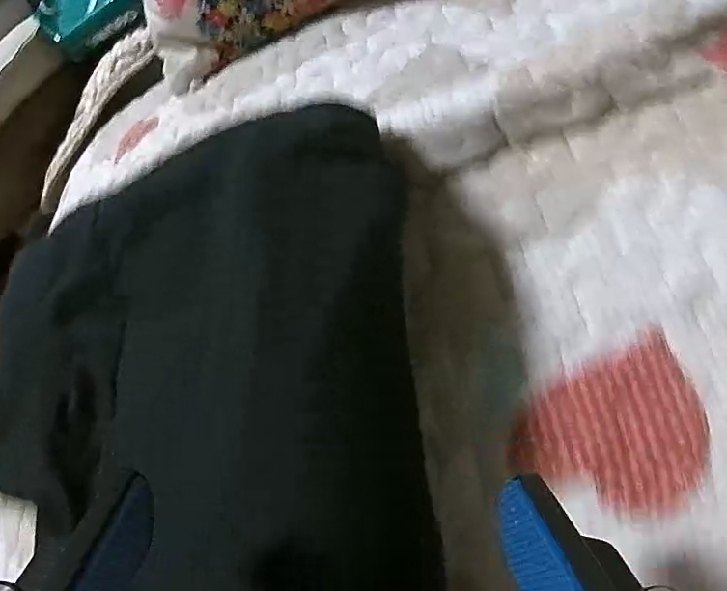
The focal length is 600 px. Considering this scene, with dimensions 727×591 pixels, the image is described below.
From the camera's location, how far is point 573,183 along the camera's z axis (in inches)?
8.46

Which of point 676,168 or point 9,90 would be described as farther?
point 9,90

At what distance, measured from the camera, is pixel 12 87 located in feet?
1.499

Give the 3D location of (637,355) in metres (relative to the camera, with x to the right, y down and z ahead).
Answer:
(0.087, 0.018, 0.174)

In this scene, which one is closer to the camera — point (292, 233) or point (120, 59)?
point (292, 233)

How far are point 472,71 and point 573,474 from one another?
18.9cm

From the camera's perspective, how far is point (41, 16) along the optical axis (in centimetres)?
46.7

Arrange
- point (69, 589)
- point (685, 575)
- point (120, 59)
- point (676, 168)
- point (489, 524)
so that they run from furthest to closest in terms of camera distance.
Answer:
point (120, 59)
point (676, 168)
point (489, 524)
point (685, 575)
point (69, 589)

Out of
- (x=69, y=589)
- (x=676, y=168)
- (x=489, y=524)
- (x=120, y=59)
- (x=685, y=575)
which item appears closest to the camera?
(x=69, y=589)

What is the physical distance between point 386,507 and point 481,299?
9.4cm

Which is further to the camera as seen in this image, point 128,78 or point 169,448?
point 128,78

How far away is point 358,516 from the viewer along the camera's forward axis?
139mm

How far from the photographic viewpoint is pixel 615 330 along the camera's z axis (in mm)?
182

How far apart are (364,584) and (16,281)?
7.81 inches

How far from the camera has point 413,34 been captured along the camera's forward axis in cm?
30.4

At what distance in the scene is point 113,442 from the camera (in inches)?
7.11

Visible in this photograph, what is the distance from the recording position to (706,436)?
151mm

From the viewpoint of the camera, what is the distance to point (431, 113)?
240 mm

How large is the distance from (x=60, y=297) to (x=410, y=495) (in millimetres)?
158

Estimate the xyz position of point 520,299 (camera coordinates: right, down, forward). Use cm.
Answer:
(5.5, 0.1, 20.4)

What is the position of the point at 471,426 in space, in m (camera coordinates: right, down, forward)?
(0.036, 0.043, 0.190)

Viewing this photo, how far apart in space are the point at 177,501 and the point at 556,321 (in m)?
0.134

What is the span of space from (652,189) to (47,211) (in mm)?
504
